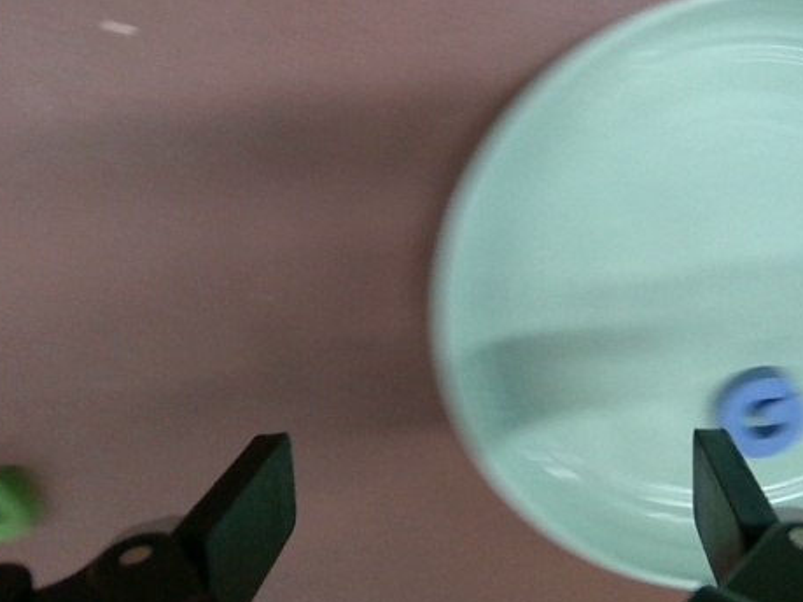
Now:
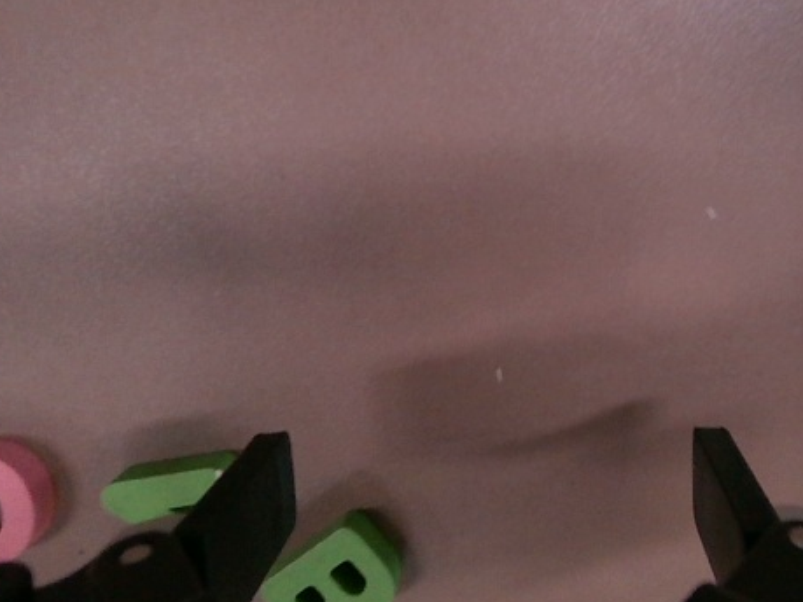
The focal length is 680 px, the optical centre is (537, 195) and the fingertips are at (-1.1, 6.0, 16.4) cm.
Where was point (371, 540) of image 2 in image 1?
[5, 488]
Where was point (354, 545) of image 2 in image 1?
out of view
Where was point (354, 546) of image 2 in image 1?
out of view
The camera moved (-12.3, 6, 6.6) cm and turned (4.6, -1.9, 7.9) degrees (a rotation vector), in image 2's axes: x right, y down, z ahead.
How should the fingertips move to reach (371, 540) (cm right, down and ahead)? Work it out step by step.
Match in image 1: (5, 488)
Lens distortion: small
Without the rotation = (5, 488) rotated by (-4.6, 1.9, -7.9) degrees = (68, 618)
Disparity in x = 68 − 371 = -303 px
Pixels from centre = 68 − 537 = -469 px
Depth = (focal length × move right − pixels from centre × move ahead) / disparity = (680 × (-12.3) − (-469) × 6.6) / (-303) = (-8364 − (-3095.4)) / (-303) = -5268.6 / (-303) = 17.4 cm
Right of the camera = (x − centre x) × depth / focal length = (371 − 537) × 17.4 / 680 = -4.2 cm
Down from the camera = (y − centre y) × depth / focal length = (540 − 195) × 17.4 / 680 = 8.8 cm
Offset = (right, down, depth) − fingertips = (-4.2, 8.8, 17.4) − (-1.1, 6.0, 16.4) = (-3.1, 2.8, 1.0) cm
Between the fingers? no
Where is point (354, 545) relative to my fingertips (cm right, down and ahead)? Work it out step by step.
Match in image 1: out of view, so can't triangulate
Depth ≈ 16.9 cm
Right of the camera = (x − centre x) × depth / focal length = (354 − 537) × 16.9 / 680 = -4.5 cm
Down from the camera = (y − centre y) × depth / focal length = (545 − 195) × 16.9 / 680 = 8.7 cm
Offset = (right, down, depth) − fingertips = (-4.5, 8.7, 16.9) − (-1.1, 6.0, 16.4) = (-3.4, 2.7, 0.5) cm
Between the fingers? no
